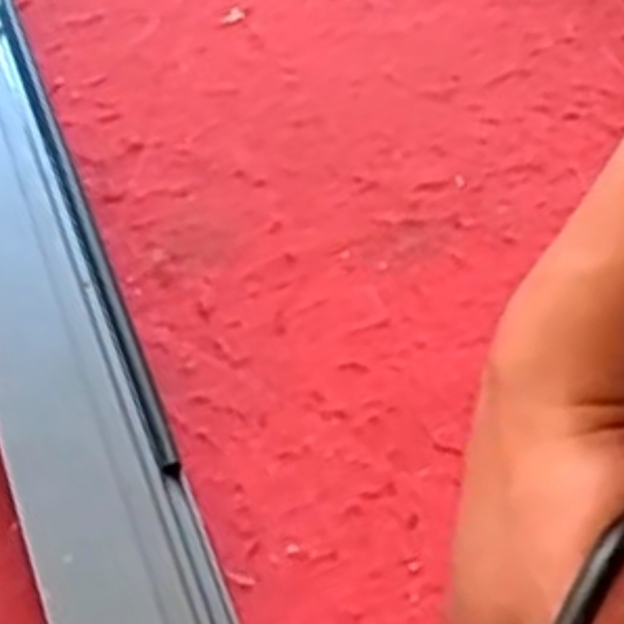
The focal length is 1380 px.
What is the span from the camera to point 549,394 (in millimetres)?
434

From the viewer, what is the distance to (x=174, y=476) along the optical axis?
572mm

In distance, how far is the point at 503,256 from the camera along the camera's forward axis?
0.664 m

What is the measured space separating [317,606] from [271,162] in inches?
9.56

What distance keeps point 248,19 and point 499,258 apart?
21.0 cm

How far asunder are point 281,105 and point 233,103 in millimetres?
25

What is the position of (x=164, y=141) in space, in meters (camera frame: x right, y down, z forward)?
(-0.075, -0.087, 0.697)

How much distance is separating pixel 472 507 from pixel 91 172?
315mm

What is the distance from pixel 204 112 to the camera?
0.713 m

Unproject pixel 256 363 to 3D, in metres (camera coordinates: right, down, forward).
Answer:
(-0.025, 0.023, 0.618)

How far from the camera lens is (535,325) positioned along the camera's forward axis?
0.439 metres

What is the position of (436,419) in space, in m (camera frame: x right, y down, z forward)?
(0.054, 0.047, 0.604)

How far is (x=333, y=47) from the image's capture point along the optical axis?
2.468ft

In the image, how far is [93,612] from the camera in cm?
47.5

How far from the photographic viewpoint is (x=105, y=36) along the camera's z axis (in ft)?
2.441

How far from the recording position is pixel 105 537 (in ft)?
1.639
